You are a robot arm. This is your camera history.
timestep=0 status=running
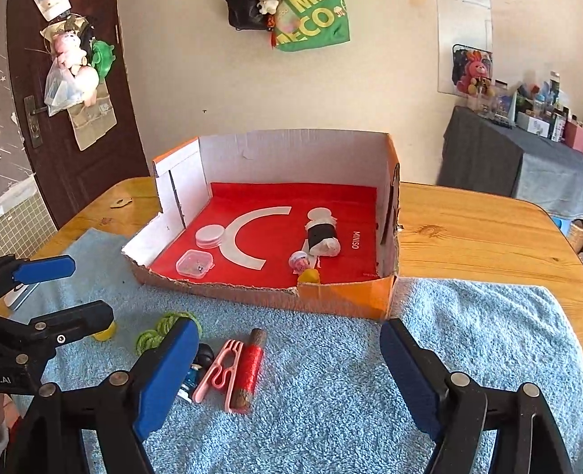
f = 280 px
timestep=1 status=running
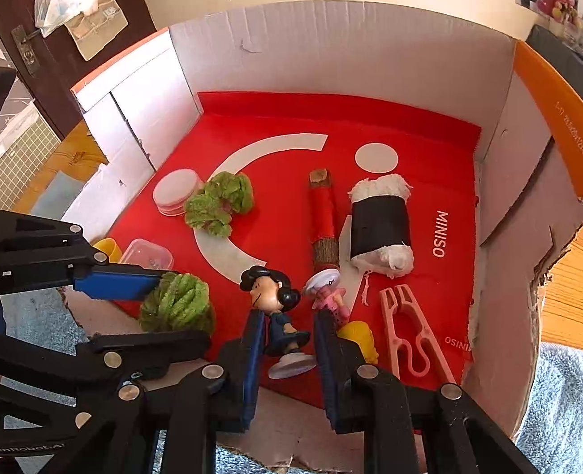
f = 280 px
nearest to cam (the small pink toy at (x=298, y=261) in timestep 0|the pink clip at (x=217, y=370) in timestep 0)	the pink clip
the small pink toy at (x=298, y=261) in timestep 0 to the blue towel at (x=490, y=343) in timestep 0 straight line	20.2 cm
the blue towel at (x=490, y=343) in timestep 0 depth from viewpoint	18.8 cm
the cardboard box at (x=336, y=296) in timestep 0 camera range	20.9 cm
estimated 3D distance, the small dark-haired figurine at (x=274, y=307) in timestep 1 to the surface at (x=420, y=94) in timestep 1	17.6 cm
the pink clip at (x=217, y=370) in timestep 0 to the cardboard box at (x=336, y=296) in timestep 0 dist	11.1 cm
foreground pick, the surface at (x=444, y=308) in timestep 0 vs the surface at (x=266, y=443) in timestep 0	the surface at (x=266, y=443) in timestep 0
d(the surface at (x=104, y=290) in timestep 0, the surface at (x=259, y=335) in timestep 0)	22.6 cm
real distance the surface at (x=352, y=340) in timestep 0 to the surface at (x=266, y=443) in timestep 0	10.9 cm
